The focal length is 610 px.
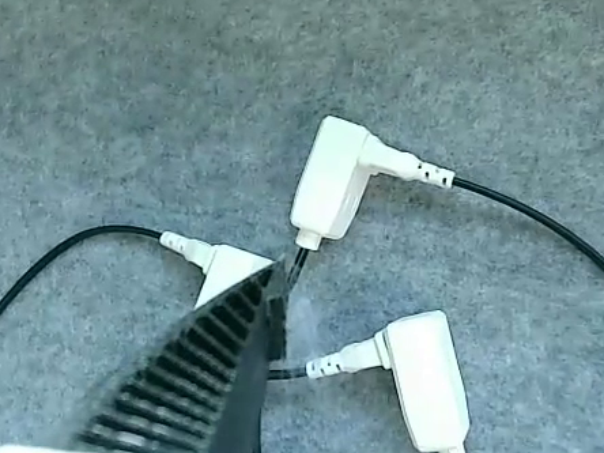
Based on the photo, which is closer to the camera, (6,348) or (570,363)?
(570,363)

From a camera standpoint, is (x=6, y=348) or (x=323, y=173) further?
(x=6, y=348)

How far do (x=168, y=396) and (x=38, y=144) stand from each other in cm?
28.6

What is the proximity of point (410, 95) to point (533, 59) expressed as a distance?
0.054m

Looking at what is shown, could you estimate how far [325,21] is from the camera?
0.294 m

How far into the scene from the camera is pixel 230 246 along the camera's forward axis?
0.269 m

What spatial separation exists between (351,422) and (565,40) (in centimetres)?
18.7

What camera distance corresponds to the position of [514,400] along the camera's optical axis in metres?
0.247

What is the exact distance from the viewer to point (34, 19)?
354 millimetres

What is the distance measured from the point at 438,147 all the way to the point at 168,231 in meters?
0.133

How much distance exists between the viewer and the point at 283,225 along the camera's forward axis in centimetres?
28.9

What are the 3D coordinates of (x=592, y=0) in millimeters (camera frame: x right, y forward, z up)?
(123, 255, 96)

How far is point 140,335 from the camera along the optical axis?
308 mm

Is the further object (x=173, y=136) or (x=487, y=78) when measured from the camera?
(x=173, y=136)

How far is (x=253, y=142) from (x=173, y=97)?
5.3 cm

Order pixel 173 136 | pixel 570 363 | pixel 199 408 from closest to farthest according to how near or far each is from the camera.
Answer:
pixel 199 408 < pixel 570 363 < pixel 173 136

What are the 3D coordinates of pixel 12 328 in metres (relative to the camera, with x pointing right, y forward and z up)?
(-0.154, 0.334, -0.054)

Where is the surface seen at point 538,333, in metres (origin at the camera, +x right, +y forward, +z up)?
(0.095, 0.247, -0.043)

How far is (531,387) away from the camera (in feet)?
0.807

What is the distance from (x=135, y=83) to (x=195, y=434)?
0.269 meters

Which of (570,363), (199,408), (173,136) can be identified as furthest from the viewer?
(173,136)

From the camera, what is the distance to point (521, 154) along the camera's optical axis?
0.257m

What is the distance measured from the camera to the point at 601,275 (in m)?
0.242
